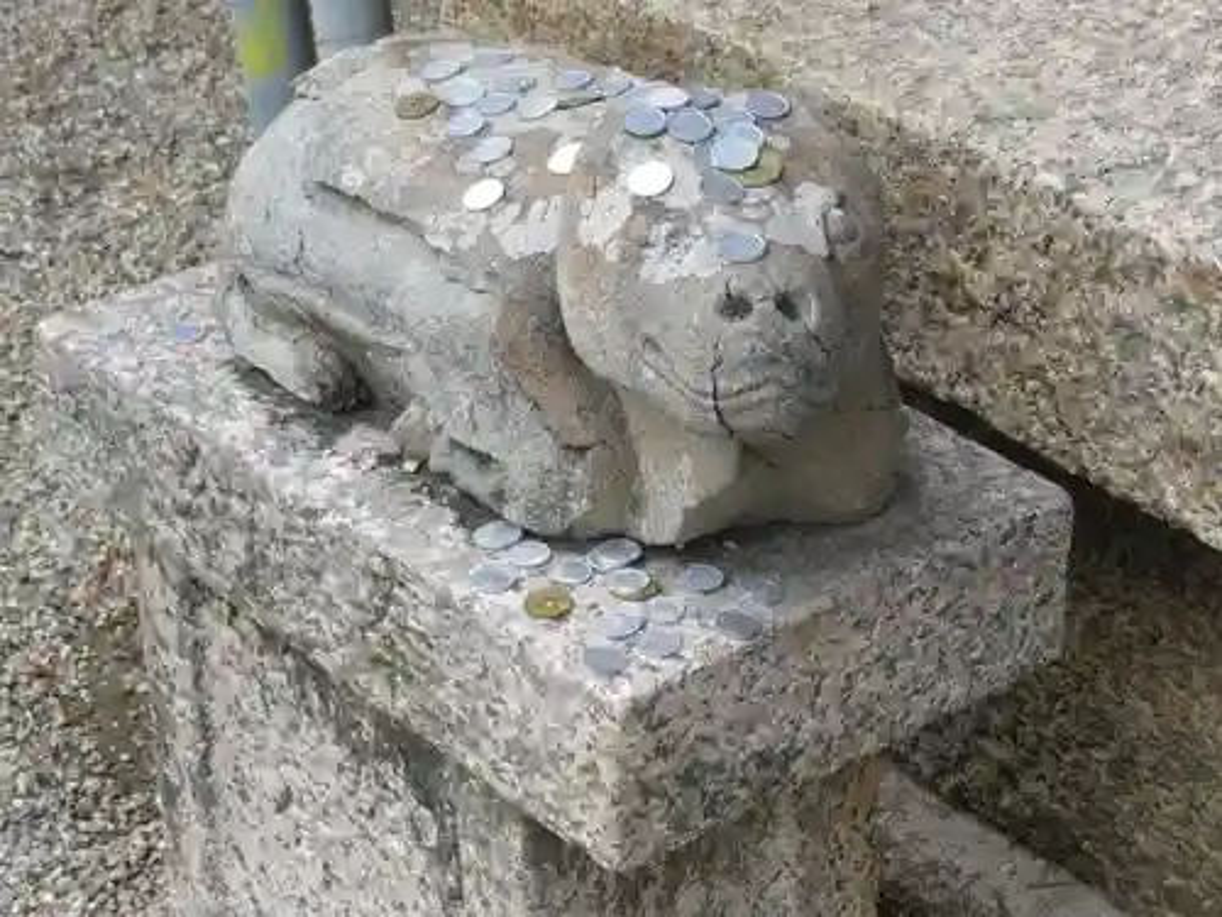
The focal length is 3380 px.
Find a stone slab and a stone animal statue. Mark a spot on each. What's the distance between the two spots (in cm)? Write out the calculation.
Stone slab: pixel (526, 673), depth ≈ 141.9 cm
Stone animal statue: pixel (575, 289), depth ≈ 140.1 cm
Difference in the image plane ≈ 16.1 cm
Depth difference = 141.9 − 140.1 = 1.8 cm
Distance = √(difference in the image plane² + depth difference²) = √(16.1² + 1.8²) = 16.2 cm
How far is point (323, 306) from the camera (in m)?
1.549
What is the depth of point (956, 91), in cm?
167.4
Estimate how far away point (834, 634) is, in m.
1.449
